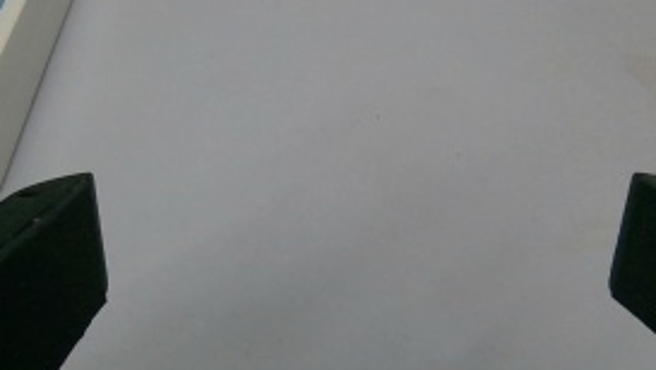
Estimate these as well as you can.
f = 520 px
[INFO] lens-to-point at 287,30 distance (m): 0.248
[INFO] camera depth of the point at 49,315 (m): 0.074
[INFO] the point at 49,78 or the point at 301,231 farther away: point at 49,78
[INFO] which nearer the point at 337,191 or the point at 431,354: point at 431,354
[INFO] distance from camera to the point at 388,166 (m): 0.199
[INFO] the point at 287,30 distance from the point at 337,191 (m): 0.096
